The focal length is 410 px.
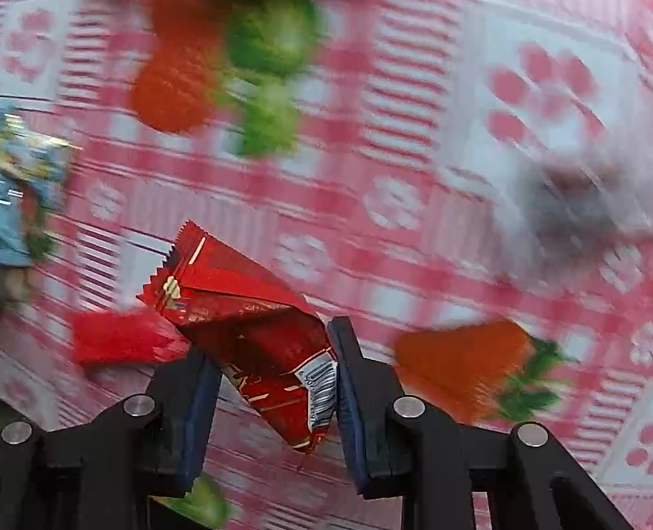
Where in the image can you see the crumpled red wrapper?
(252, 334)

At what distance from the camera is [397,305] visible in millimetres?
149

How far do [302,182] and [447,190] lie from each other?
0.051 m

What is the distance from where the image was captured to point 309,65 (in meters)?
0.132

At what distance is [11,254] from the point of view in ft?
0.611

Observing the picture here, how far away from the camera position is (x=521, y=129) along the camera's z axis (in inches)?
4.86

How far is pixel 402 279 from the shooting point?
0.478 ft

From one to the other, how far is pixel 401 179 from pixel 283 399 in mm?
83

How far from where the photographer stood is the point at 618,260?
0.128m

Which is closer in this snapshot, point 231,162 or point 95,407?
point 231,162

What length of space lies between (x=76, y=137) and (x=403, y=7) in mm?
152

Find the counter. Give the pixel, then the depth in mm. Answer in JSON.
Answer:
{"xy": [539, 0], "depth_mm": 108}

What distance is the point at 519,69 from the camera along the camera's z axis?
0.118 metres

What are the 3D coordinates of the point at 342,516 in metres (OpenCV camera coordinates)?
(0.012, 0.131, 0.186)

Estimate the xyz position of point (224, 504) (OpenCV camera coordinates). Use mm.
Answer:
(-53, 137, 201)

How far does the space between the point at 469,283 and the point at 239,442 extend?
12.7 cm

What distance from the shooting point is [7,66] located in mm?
158

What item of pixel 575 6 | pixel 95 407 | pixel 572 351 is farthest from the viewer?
pixel 95 407
